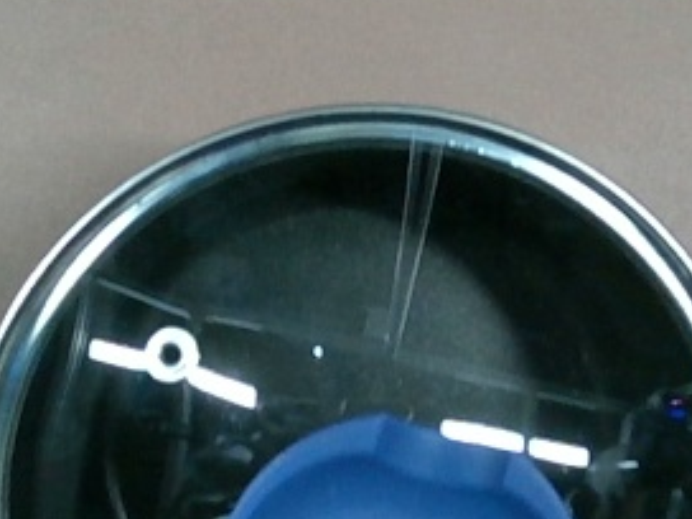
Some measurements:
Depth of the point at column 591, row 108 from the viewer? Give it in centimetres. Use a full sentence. The photo places the point at column 591, row 108 at a depth of 28.9 cm.
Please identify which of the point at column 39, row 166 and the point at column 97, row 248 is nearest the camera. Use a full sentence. Comparing the point at column 39, row 166 and the point at column 97, row 248, the smaller distance from the camera belongs to the point at column 97, row 248.
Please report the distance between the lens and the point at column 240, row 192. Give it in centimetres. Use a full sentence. Relative to the camera, the point at column 240, row 192 sits at a depth of 21.7 cm.
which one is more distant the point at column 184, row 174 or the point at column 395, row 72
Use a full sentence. Between the point at column 184, row 174 and the point at column 395, row 72, the one lying at greater depth is the point at column 395, row 72.
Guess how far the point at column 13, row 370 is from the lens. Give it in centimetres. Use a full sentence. From where the picture was taken, the point at column 13, row 370 is about 20.1 cm away.
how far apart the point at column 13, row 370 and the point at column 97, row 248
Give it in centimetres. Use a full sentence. The real-world distance between the point at column 13, row 370 and the point at column 97, row 248 is approximately 3.0 cm.
